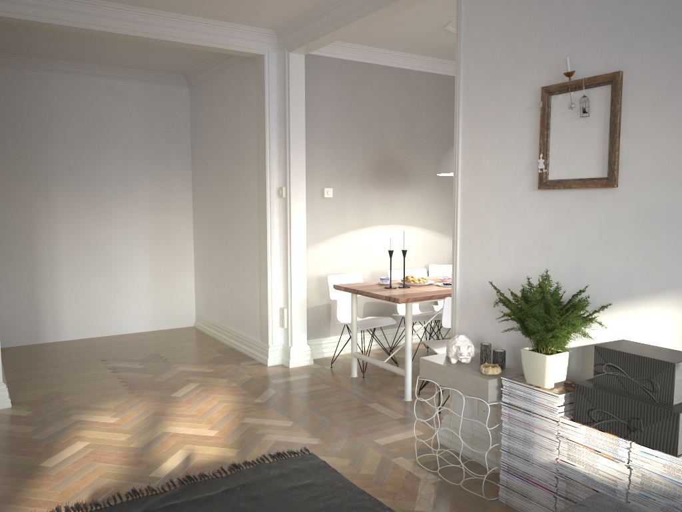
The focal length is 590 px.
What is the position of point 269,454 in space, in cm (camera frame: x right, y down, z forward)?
(-40, 104, 326)

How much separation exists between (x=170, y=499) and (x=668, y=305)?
2.32m

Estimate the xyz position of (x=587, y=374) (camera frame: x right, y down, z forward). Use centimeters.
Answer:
(109, 48, 262)

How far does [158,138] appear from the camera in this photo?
640 centimetres

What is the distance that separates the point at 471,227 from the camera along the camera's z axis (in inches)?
125

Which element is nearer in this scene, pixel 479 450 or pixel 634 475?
pixel 634 475

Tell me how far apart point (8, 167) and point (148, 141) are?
1375 mm

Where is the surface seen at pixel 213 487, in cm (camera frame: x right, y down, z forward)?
(-62, 108, 289)

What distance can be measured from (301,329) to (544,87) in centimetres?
303

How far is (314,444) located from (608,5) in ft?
8.66

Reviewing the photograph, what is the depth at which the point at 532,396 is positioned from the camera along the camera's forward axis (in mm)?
2552

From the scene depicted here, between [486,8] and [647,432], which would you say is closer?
[647,432]

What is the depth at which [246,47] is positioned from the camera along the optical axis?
188 inches

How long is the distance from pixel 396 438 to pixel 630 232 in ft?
5.91

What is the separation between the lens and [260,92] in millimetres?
4967

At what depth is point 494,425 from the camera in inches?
122

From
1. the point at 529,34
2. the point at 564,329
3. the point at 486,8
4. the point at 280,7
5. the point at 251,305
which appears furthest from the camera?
the point at 251,305

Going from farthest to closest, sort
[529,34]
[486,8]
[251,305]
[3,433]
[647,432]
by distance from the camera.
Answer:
[251,305], [3,433], [486,8], [529,34], [647,432]

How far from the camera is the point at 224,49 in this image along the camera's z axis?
469cm

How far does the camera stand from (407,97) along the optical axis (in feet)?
18.6

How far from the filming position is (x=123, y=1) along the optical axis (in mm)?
4108

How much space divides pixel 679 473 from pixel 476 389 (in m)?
0.92

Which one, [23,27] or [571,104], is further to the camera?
[23,27]
